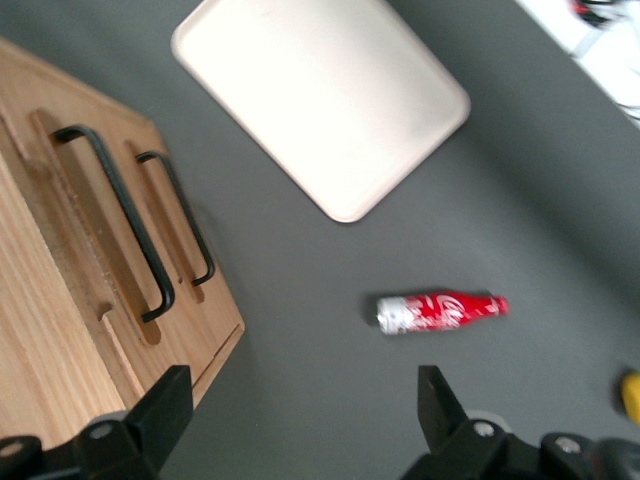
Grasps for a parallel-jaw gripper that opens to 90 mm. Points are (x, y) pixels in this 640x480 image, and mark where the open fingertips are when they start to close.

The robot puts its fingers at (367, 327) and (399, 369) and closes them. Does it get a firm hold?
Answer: No

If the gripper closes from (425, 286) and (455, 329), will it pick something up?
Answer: Yes

